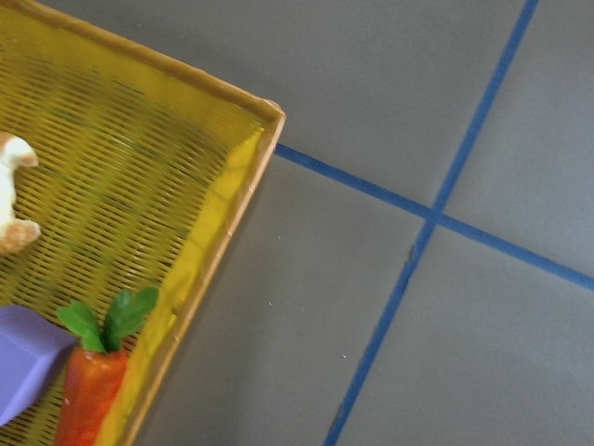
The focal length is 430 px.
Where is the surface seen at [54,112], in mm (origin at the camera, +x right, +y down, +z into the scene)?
(-203, -91, 357)

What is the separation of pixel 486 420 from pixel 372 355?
111mm

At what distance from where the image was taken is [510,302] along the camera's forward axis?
36.1 cm

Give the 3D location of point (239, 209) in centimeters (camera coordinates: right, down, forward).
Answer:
(-4.1, -0.8, 29.9)

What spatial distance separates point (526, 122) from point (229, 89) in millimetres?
247

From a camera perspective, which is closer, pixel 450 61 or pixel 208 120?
pixel 208 120

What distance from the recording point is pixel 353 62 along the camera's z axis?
0.361 m

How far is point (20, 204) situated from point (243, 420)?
0.259 meters

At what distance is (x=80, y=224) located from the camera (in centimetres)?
35.8

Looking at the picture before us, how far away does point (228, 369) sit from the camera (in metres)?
0.365

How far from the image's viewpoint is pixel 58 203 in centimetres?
35.8

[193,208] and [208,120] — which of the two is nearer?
[208,120]

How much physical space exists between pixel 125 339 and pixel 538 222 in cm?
36.0

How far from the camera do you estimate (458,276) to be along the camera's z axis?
14.24 inches

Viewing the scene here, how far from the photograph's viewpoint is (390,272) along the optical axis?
0.362 meters

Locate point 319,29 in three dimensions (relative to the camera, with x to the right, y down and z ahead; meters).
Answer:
(0.018, -0.162, 0.361)

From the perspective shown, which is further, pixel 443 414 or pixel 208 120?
pixel 443 414

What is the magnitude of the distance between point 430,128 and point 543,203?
0.114 metres

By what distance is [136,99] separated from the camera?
13.95 inches

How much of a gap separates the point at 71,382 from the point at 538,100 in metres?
0.434

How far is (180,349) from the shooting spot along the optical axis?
0.366 m
